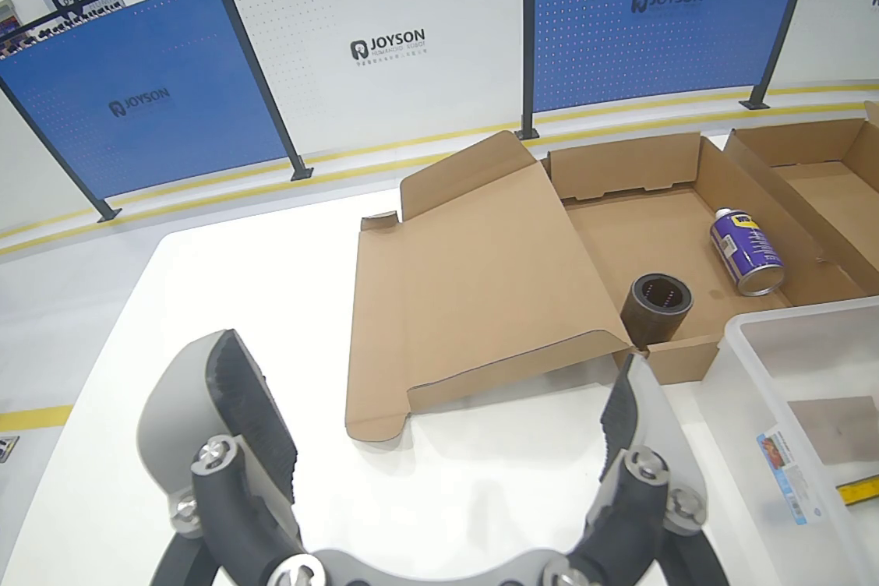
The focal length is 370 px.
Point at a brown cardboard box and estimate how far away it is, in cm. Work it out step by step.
Position in the image: (481, 292)
Edges: (353, 321), (576, 235)
Apparent size = sqrt((576 - 353)**2 + (321 - 235)**2) = 239 px
Physical size ~ 26.6 cm
Distance = focal length * physical size / apparent size = 370 * 26.6 / 239 = 41.2 cm
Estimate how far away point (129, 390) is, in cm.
43.8
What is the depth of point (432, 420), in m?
0.359
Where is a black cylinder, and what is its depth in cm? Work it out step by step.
Position in the image: (657, 303)
Edges: (628, 295), (678, 326)
Apparent size = sqrt((678 - 628)**2 + (326 - 295)**2) = 59 px
Physical size ~ 4.9 cm
Distance = focal length * physical size / apparent size = 370 * 4.9 / 59 = 30.7 cm
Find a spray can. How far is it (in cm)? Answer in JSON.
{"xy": [754, 266], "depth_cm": 36.1}
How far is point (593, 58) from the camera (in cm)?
201.5
